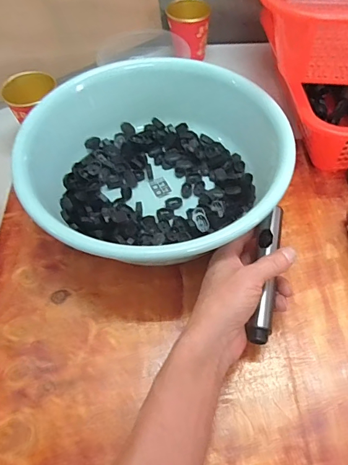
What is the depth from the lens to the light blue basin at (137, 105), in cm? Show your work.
Edges: (12, 162), (295, 162)
Real span across the line of sight ≈ 34.0 cm
Span in pixels = 295 − 12 = 283 px
Focal length ≈ 400 px
Distance = focal length × real span ÷ span in pixels = 400 × 34.0 ÷ 283 = 48.1 cm
